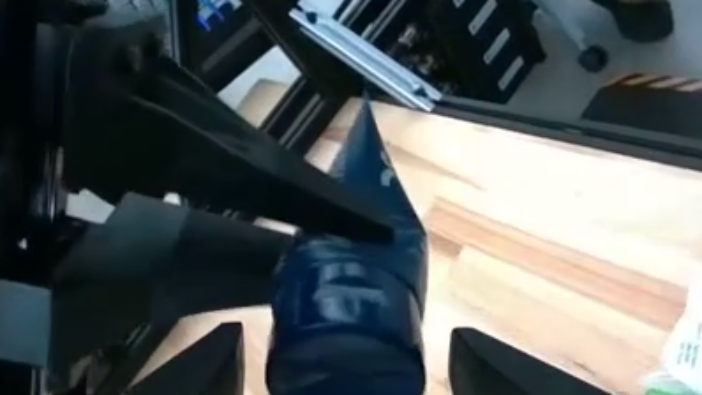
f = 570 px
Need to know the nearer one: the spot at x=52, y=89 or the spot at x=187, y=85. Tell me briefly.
The spot at x=52, y=89 is closest.
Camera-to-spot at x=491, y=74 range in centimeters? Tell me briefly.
Roughly 68.3cm.
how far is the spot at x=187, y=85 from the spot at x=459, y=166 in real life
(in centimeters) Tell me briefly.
33.2cm or so.
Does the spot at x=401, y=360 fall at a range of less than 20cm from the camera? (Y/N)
Y
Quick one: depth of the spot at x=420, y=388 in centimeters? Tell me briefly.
About 10.0cm.
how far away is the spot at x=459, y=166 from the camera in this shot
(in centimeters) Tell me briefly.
Close to 45.2cm.
